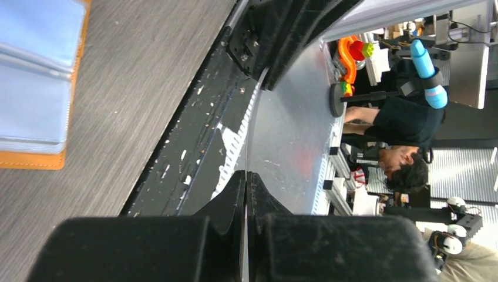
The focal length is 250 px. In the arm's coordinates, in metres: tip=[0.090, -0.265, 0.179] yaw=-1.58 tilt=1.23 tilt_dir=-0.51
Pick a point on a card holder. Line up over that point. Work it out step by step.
Card holder: pixel (42, 23)
Where the gripper would land: (107, 169)
Gap right in the image ≈ -0.064 m
Gap up in the image ≈ 0.116 m
Image right, in the arm's axes = (cos(yaw), sin(yaw)) = (cos(-1.58), sin(-1.58)) = (-0.009, -1.000)
Image up, in the arm's axes = (-sin(yaw), cos(yaw)) = (1.000, -0.009)
Move = gap right × image right + gap up × image up = -0.064 × (-0.009, -1.000) + 0.116 × (1.000, -0.009) = (0.117, 0.063) m
Goal = tip + move = (0.090, -0.265) + (0.117, 0.063) = (0.207, -0.202) m
Length of the move = √(0.117² + 0.063²) = 0.133 m
Lined up already (within 0.02 m)? 0.133 ≥ 0.02, so no
